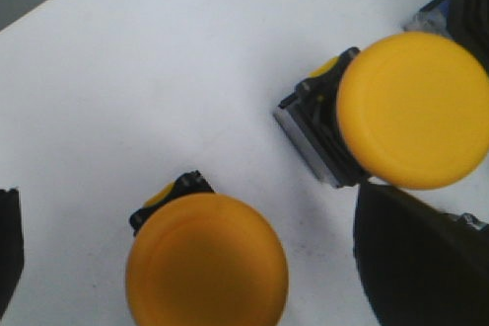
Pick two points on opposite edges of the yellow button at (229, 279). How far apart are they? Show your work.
Actual size ≈ 3.8 cm
Endpoints: (126, 279), (287, 279)
Size in pixels = 287 − 126 = 161 px
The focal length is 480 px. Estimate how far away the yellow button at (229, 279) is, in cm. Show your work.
Depth = focal length × actual size / size in pixels = 480 × 3.8 / 161 = 11.3 cm
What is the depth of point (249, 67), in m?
0.19
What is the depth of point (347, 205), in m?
0.19
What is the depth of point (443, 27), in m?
0.17
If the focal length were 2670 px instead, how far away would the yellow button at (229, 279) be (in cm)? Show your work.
Depth = focal length × actual size / size in pixels = 2670 × 3.8 / 161 = 63.0 cm
